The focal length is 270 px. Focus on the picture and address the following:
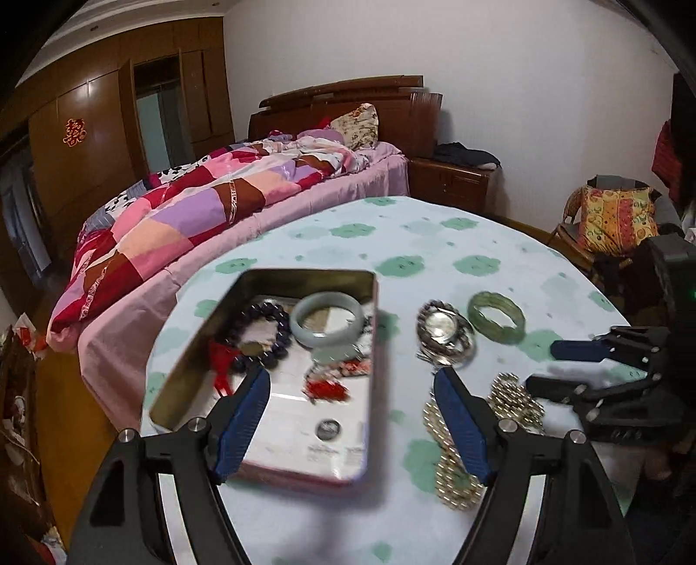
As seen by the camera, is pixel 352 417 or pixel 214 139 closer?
pixel 352 417

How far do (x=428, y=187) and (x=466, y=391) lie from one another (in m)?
1.688

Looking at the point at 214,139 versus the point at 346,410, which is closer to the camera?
the point at 346,410

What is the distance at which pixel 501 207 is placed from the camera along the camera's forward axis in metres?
1.642

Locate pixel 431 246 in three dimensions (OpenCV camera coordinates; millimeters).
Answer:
(118, -77, 373)

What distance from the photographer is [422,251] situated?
36.5cm

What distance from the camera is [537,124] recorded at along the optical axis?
1.135 meters

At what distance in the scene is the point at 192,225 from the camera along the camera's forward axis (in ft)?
2.466

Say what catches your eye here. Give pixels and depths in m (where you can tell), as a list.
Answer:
- metal watch (443, 329): 0.242 m
- dark purple bead bracelet (264, 334)
- round table (436, 244): 0.379 m
- patchwork quilt (209, 204): 0.804 m
- pink tin (369, 312)
- nightstand (452, 183): 1.423 m

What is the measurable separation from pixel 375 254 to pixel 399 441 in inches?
10.01

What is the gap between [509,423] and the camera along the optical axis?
6.7cm

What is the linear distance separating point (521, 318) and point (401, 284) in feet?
0.479

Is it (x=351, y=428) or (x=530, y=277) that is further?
(x=530, y=277)

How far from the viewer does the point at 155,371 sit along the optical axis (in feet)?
0.717

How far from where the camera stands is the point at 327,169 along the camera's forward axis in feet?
4.013

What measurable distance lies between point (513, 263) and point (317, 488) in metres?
0.359

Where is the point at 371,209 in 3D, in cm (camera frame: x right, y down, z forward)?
(3.8, -16.6, 47.4)

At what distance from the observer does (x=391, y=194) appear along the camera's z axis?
1.492 metres
